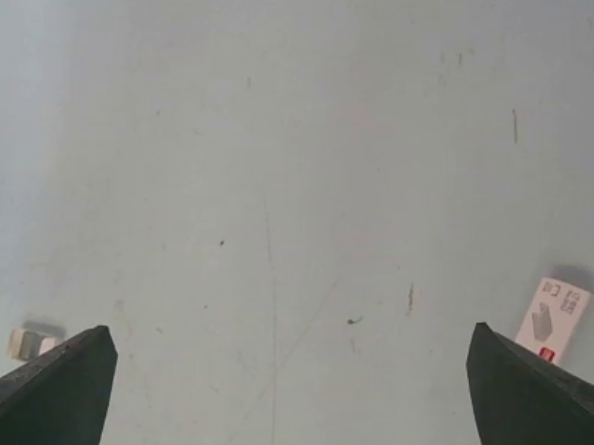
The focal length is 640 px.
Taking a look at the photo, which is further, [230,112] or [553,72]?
[230,112]

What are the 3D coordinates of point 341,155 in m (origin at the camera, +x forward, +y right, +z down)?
(0.512, 0.035, -0.053)

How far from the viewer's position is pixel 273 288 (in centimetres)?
51.2

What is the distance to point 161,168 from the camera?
0.61 meters

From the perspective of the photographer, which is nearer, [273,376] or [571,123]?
[571,123]

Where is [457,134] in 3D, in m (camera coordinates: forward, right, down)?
(0.467, 0.116, -0.063)

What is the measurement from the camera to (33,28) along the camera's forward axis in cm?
76.6

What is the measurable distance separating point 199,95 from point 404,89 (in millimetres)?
204

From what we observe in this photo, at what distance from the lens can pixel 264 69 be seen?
57.3 centimetres

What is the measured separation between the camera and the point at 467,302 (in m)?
0.43

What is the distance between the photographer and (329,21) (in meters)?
0.55

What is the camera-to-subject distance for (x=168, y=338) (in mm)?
551

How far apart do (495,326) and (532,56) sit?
0.629 feet

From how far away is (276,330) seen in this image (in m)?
0.50

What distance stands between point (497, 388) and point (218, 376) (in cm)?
41.5

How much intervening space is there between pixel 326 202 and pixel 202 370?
0.572ft

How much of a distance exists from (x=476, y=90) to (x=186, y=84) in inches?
11.05

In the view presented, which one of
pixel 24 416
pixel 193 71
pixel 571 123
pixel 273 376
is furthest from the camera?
pixel 193 71

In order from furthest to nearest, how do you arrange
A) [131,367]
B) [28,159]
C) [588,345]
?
1. [28,159]
2. [131,367]
3. [588,345]

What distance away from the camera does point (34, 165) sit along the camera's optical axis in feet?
2.30

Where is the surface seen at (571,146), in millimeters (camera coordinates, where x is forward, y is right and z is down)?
(426, 182, -50)

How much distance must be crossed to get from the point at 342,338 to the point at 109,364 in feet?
1.11

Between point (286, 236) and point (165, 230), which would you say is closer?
point (286, 236)
